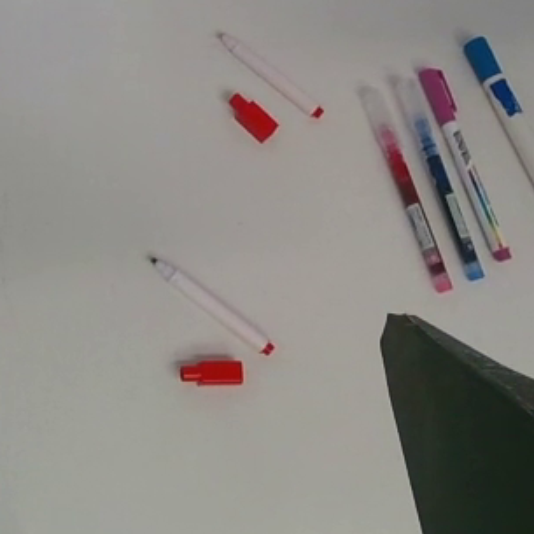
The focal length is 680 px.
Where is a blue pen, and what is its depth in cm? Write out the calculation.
Position in the image: (407, 91)
Opposite edges: (402, 78), (479, 279)
Apparent size = √((479 - 402)² + (279 - 78)²) = 215 px
Real size ≈ 14.7 cm
Depth = focal length · real size / apparent size = 680 · 14.7 / 215 = 46.5 cm
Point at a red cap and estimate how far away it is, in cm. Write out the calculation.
Position in the image: (251, 114)
Opposite edges: (232, 96), (270, 135)
Apparent size = √((270 - 232)² + (135 - 96)²) = 54 px
Real size ≈ 3.4 cm
Depth = focal length · real size / apparent size = 680 · 3.4 / 54 = 42.8 cm
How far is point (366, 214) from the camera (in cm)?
43.5
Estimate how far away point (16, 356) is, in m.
0.365
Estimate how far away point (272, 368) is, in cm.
39.4
